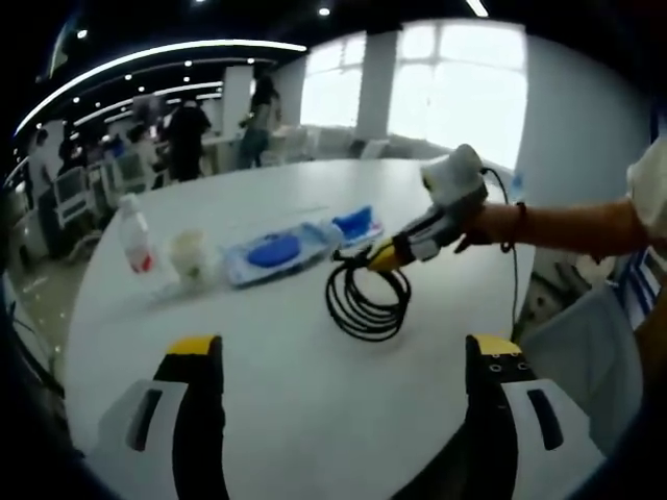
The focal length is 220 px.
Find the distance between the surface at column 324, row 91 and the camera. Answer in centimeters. 336.6 centimeters
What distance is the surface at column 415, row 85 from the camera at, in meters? 2.131 meters
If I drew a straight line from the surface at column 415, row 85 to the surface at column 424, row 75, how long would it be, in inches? 7.8 inches
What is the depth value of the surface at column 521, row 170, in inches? 58.7 inches
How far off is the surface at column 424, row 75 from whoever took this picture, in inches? 77.8 inches
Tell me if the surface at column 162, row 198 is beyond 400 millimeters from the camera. yes
